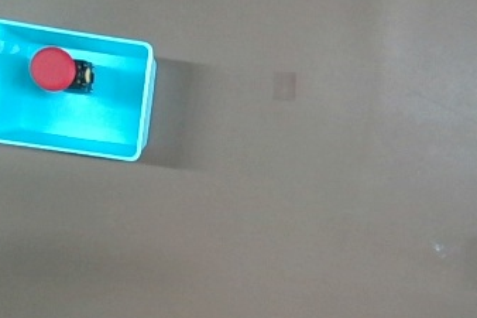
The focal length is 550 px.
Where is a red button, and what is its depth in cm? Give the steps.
Pixel: (52, 69)
Opposite edges: (37, 53), (68, 85)
Span in the image = sqrt((68 - 37)^2 + (85 - 53)^2) = 45 px
Real span ≈ 3.8 cm
Depth = focal length * real span / span in the image = 550 * 3.8 / 45 = 46.4 cm
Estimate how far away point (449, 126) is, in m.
0.595
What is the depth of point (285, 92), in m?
0.576
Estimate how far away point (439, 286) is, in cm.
61.4
